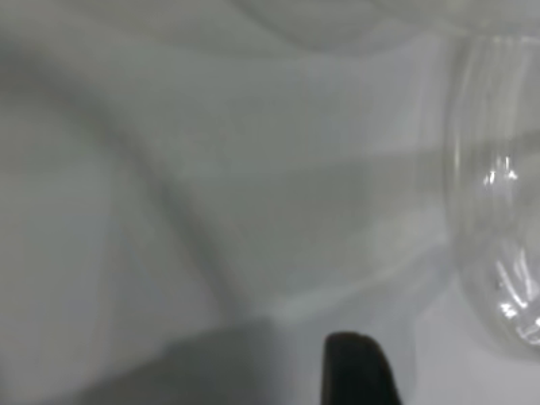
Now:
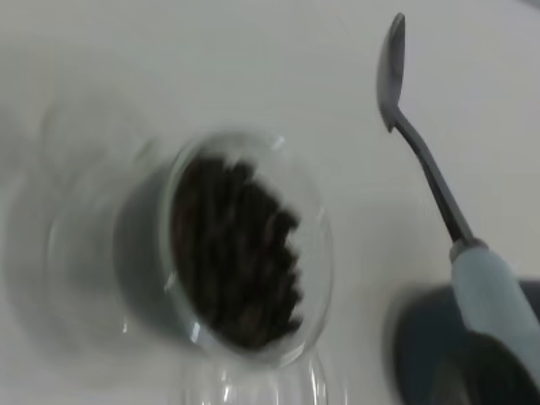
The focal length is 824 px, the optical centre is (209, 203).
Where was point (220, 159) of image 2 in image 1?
out of view
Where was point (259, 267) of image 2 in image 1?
out of view
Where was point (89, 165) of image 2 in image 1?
out of view
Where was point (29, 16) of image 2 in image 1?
out of view
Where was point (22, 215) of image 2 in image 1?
out of view
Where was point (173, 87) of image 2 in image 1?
out of view
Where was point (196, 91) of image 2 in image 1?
out of view
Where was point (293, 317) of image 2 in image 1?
out of view
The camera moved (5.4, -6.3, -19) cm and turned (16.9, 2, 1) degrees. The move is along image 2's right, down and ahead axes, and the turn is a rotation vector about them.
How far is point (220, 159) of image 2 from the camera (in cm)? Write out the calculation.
Match in image 1: out of view, so can't triangulate
Depth by eye ≈ 30.2 cm
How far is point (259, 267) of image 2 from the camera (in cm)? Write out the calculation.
Match in image 1: out of view, so can't triangulate
Depth by eye ≈ 30.5 cm
